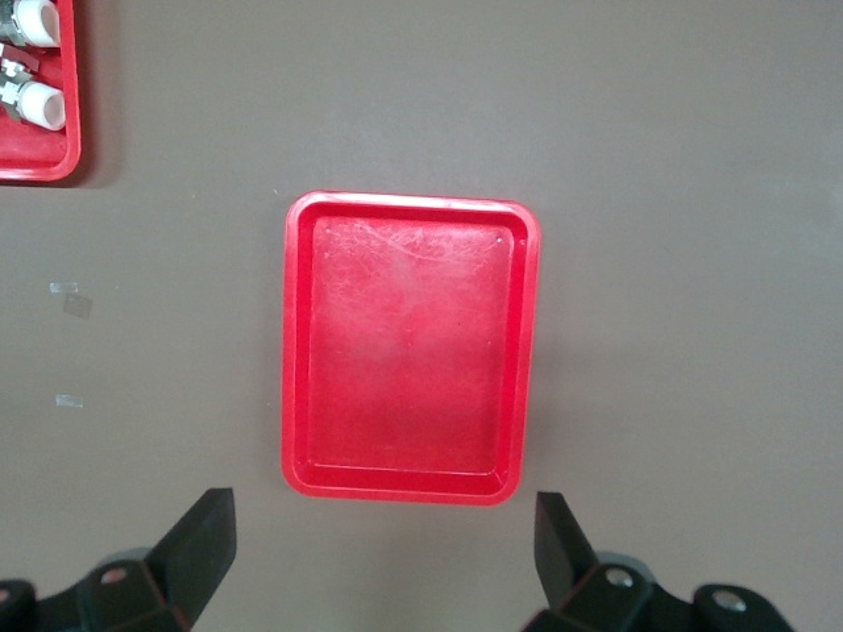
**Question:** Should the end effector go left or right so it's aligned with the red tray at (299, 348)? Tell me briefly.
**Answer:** Left, no doubt.

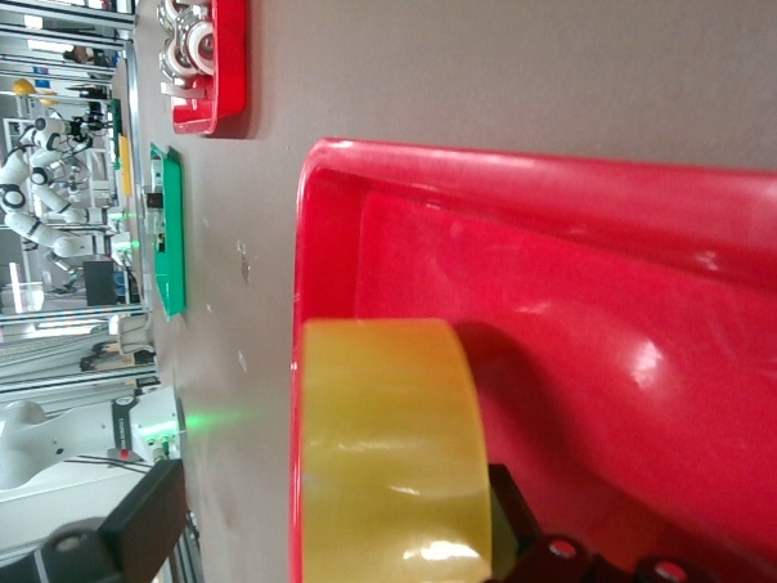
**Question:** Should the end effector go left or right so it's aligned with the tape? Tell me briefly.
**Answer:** Right, no doubt.

